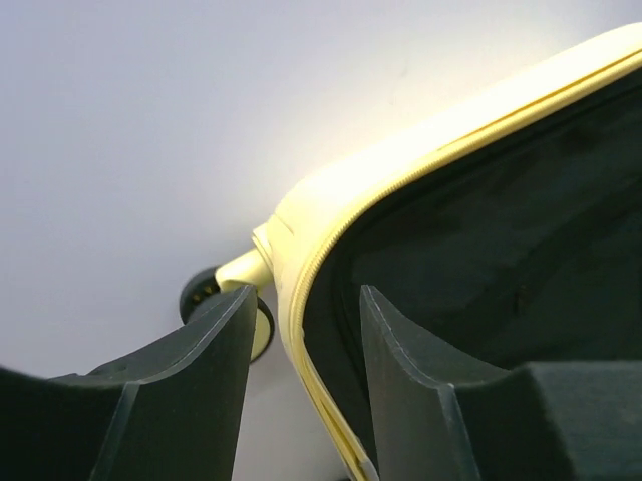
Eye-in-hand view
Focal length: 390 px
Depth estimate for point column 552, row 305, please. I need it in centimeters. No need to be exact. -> The depth is 34 centimeters.
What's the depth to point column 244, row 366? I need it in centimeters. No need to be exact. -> It's roughly 13 centimeters from the lens.
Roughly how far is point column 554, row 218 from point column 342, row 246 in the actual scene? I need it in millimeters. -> That's roughly 191 millimeters.
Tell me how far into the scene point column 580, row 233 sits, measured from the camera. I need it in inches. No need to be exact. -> The camera is 13 inches from point column 580, row 233.
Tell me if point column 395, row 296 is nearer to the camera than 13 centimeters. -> No
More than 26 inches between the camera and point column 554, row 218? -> No
